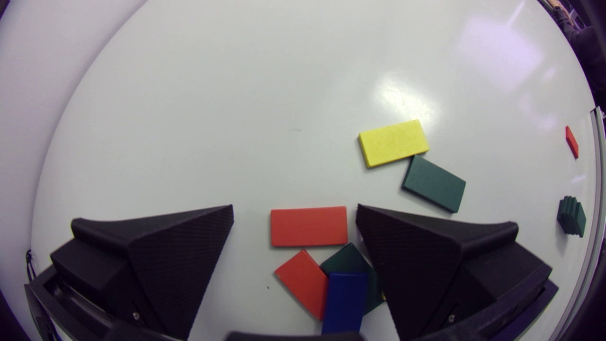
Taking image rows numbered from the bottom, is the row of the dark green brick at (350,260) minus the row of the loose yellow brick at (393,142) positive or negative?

negative

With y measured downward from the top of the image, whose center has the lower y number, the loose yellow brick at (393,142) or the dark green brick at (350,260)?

the loose yellow brick

